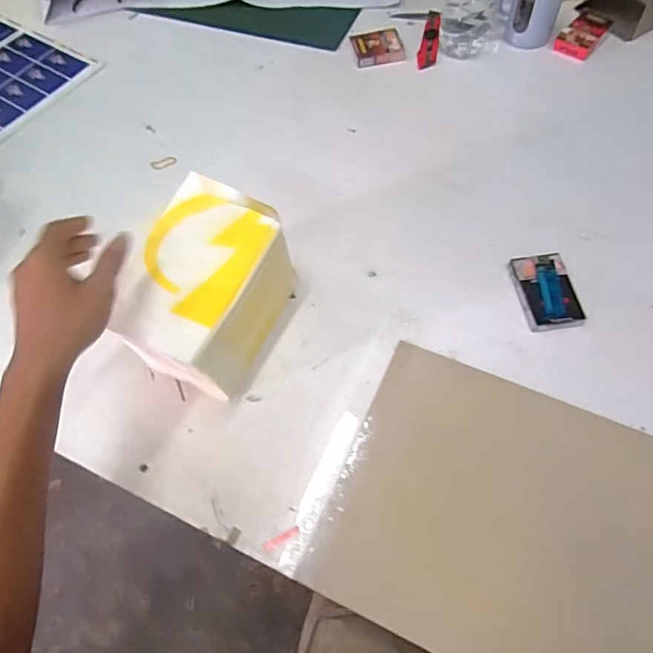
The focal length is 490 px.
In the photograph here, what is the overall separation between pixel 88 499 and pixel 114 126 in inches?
35.11

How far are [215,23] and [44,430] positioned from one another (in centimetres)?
86.9

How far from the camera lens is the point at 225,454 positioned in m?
0.55

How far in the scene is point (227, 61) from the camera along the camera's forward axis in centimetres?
88.2

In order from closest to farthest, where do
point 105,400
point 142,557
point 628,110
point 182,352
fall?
point 182,352
point 105,400
point 628,110
point 142,557

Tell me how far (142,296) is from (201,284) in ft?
0.20

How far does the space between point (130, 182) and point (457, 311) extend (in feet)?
1.71

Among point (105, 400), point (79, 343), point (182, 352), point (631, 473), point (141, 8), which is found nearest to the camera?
point (79, 343)

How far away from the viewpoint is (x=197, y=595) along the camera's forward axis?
1.12 metres

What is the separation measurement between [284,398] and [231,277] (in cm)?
16.0

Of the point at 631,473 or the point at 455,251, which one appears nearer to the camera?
the point at 631,473

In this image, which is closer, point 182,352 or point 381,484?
point 182,352

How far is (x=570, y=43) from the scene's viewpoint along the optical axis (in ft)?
2.81

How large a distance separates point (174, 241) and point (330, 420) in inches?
10.22

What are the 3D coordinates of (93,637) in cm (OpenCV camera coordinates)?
(-51.5, 69.0, 108.6)

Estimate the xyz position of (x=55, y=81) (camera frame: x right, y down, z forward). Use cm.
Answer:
(-48.9, -44.1, 88.3)

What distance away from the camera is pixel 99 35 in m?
0.94

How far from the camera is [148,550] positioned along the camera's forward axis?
3.823 feet

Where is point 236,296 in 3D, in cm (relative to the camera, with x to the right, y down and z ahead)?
(-9.1, -3.0, 49.5)

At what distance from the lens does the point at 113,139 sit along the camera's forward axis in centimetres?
79.4

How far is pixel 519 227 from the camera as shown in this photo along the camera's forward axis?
694mm

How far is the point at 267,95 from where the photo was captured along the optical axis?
0.83 metres

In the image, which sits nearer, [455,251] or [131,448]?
[131,448]
